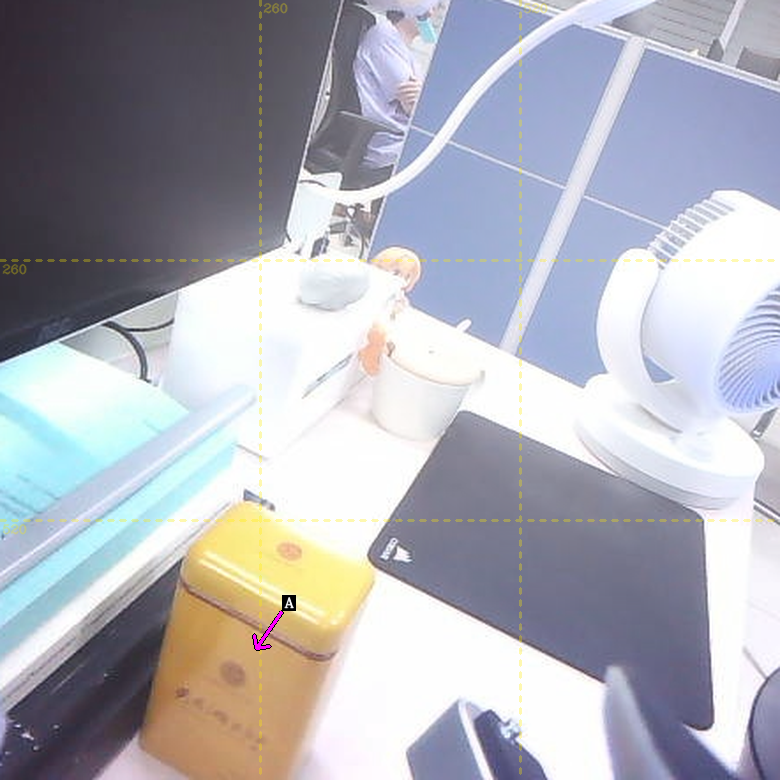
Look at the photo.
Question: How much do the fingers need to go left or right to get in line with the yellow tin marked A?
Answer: That's 5 cm to the left.

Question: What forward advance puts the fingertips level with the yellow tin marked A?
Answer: The yellow tin marked A is 20 cm ahead.

